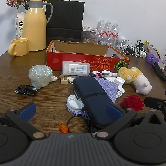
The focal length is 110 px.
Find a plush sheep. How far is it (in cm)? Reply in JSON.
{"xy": [135, 79], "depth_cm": 33.2}
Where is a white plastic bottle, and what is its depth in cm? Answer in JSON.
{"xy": [75, 70], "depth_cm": 32.7}
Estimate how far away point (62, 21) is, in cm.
66.1
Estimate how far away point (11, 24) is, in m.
0.723
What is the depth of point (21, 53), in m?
0.507
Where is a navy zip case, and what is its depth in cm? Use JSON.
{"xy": [92, 95], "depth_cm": 22.6}
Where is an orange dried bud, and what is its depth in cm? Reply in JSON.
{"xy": [63, 127], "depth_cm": 18.2}
